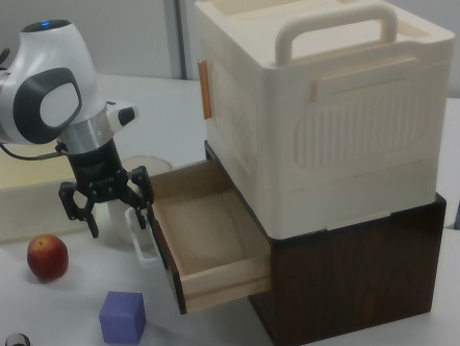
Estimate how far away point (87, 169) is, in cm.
92.8
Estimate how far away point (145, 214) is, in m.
1.012
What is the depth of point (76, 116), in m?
0.871
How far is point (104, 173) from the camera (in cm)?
93.6
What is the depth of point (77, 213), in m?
1.012
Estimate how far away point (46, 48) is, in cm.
80.9
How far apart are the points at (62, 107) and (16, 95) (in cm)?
6.4
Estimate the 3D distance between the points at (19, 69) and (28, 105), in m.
0.056
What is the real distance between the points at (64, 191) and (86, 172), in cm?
7.0
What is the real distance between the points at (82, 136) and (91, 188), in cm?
11.2
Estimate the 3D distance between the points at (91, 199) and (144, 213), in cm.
8.8
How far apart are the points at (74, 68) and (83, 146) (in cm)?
11.4
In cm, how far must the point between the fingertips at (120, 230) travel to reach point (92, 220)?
5.0
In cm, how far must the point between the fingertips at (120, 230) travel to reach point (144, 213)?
5.8
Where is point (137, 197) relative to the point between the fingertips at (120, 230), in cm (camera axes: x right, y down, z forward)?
3.0, -5.4, -3.0
